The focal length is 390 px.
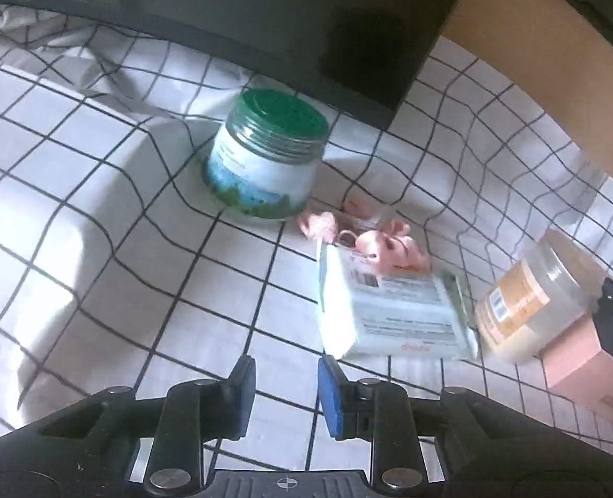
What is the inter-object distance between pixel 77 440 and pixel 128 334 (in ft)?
0.452

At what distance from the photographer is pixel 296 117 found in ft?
0.863

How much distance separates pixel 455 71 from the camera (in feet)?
1.184

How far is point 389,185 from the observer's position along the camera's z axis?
38.1 centimetres

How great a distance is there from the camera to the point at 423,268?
31.4 centimetres

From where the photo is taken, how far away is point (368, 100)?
28.8 cm

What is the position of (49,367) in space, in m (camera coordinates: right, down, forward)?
(-0.122, 0.055, 0.151)

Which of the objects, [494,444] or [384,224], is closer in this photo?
[494,444]

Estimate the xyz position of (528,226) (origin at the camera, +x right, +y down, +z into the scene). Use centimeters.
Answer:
(29.0, -3.2, 45.3)

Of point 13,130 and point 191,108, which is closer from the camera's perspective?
point 13,130

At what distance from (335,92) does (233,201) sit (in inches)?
4.62

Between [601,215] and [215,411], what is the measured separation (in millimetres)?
580

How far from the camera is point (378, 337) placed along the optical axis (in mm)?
250

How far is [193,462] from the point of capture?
0.205 ft

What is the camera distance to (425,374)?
0.854ft

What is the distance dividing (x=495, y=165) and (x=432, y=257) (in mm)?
157

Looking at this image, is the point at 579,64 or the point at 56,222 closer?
the point at 56,222

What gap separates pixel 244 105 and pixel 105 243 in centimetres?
12.8

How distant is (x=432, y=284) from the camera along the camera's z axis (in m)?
0.311

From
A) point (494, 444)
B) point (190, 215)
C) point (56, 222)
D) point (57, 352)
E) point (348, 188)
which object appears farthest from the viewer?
point (348, 188)

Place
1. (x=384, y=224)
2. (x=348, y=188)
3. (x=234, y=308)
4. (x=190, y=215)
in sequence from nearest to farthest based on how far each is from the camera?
(x=234, y=308), (x=190, y=215), (x=384, y=224), (x=348, y=188)

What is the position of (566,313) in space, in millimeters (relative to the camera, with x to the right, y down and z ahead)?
(211, 48, 263)

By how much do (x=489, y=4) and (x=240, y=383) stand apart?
1.449ft
